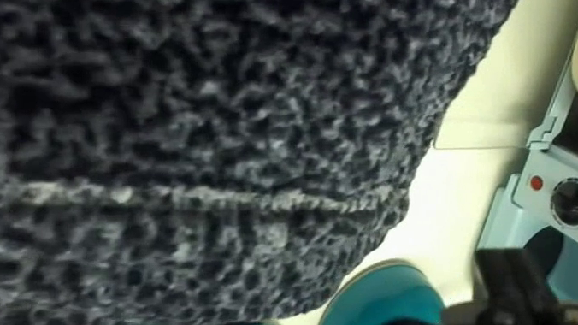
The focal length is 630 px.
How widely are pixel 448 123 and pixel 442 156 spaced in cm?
3.1

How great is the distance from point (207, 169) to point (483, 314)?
4.40 inches

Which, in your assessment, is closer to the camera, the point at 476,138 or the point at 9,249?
the point at 9,249

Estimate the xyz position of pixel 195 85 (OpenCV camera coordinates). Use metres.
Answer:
(-0.028, -0.024, 0.206)

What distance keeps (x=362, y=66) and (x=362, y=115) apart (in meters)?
0.020

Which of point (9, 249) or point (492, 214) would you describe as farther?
point (492, 214)

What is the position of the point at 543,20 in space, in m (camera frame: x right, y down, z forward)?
(0.216, -0.122, 0.519)

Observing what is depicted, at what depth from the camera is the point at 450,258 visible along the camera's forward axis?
0.602 meters

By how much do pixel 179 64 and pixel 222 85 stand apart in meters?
0.015

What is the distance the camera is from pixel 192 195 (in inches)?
8.04

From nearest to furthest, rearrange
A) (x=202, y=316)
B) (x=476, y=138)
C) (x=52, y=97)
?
(x=52, y=97) < (x=202, y=316) < (x=476, y=138)

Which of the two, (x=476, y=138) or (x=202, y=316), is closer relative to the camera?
(x=202, y=316)

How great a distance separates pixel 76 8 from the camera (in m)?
0.180

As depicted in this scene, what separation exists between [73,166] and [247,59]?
68 millimetres

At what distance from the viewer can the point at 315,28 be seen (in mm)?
227

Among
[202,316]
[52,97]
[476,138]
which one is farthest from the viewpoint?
[476,138]

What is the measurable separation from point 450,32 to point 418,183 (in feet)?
0.886

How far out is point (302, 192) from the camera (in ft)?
0.805

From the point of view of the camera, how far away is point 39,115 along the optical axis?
171 millimetres

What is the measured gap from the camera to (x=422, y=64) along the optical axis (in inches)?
10.12

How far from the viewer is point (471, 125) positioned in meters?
0.531

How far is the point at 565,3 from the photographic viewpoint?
0.525 meters

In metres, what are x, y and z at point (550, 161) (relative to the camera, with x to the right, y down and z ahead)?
(0.224, -0.002, 0.516)
